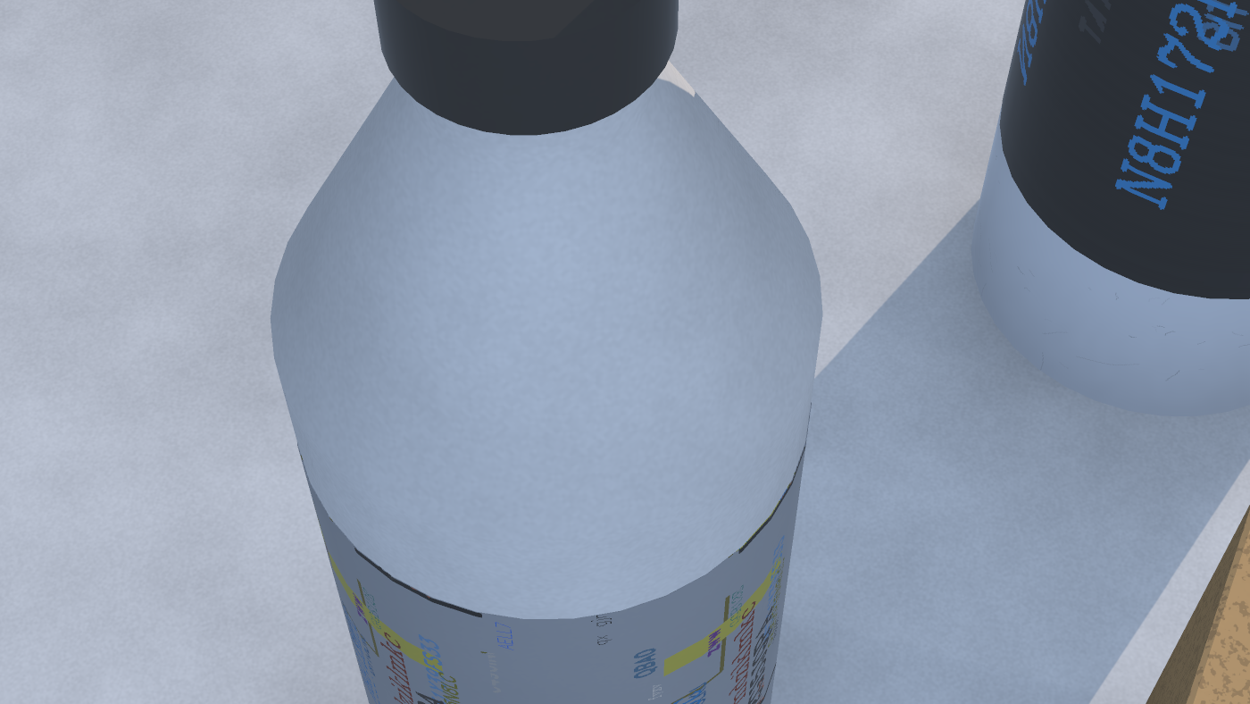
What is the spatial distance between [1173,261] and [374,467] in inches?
7.24

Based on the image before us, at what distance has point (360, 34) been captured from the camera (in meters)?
0.446

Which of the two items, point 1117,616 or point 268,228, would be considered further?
point 268,228

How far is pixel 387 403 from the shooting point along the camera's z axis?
212 mm

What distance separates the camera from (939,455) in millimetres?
382

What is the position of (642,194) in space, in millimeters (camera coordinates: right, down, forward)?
(2, -16, 200)

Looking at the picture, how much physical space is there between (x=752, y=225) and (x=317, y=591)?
0.577 ft

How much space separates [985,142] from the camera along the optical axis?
42.7 cm

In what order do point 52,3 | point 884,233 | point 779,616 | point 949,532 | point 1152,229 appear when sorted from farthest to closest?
point 52,3 > point 884,233 > point 949,532 > point 1152,229 > point 779,616

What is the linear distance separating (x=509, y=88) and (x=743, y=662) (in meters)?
0.114

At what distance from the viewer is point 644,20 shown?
181 millimetres

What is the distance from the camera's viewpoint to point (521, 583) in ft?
0.735

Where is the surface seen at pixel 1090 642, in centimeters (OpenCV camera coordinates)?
(8.6, 5.4, 35.9)

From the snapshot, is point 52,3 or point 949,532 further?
point 52,3

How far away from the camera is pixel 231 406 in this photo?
38.9 cm

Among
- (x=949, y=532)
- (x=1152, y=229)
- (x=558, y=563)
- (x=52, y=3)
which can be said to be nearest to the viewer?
(x=558, y=563)

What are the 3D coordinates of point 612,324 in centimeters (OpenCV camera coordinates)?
(-0.1, -0.3, 20.4)

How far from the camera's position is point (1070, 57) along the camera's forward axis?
0.332 meters

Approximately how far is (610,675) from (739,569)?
22mm

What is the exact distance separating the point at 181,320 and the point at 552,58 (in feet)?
0.787

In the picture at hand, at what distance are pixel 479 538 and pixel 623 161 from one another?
47mm

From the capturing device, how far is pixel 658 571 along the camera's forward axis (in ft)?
0.745

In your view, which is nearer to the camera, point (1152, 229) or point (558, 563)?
point (558, 563)
